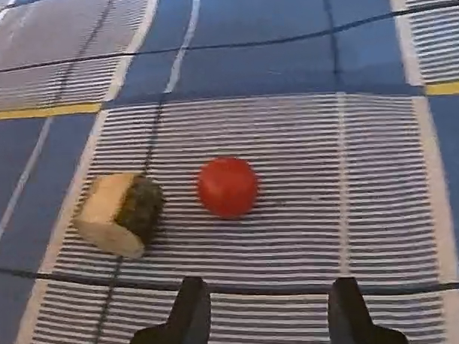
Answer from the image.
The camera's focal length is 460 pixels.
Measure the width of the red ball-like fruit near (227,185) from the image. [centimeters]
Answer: 2.5 cm.
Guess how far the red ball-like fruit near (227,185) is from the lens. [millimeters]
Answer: 180 mm.
